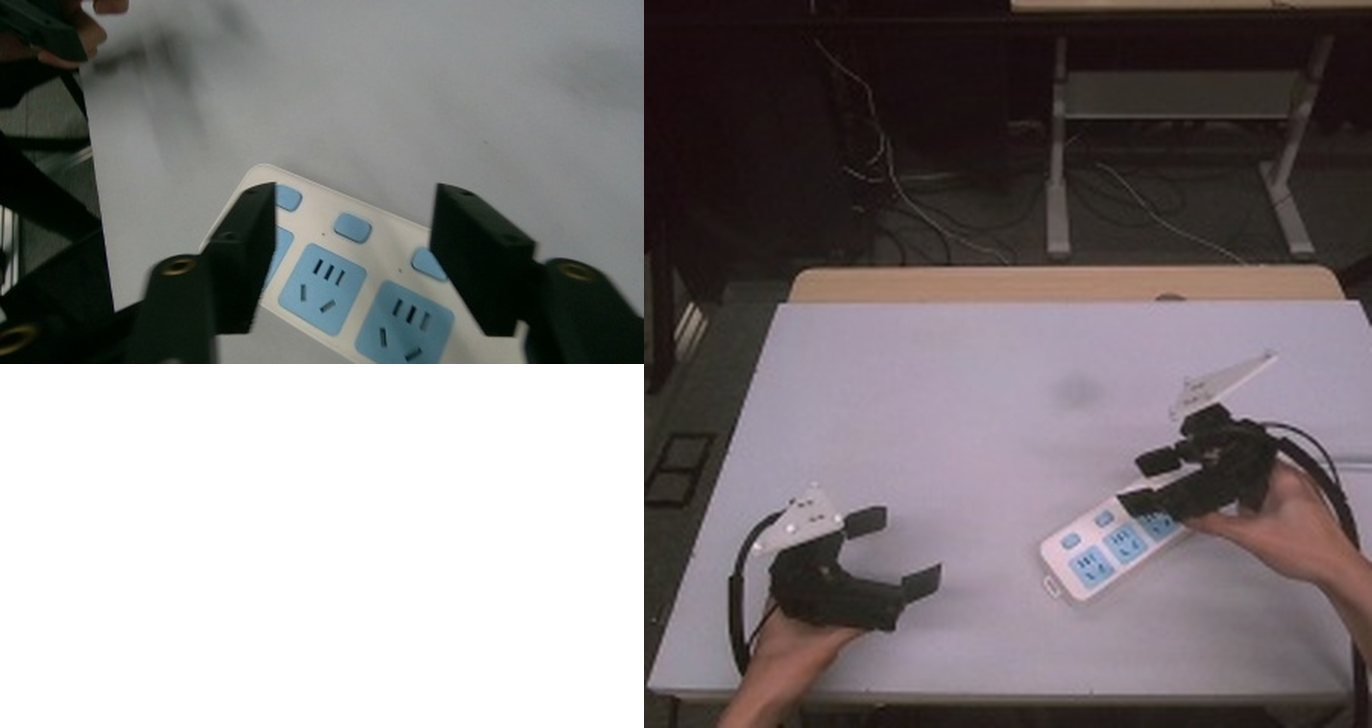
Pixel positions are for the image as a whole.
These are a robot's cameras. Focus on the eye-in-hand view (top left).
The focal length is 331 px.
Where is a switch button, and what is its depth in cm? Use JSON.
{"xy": [350, 226], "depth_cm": 16.9}
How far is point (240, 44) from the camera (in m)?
0.30
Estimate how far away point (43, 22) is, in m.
0.18
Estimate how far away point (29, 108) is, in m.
1.45
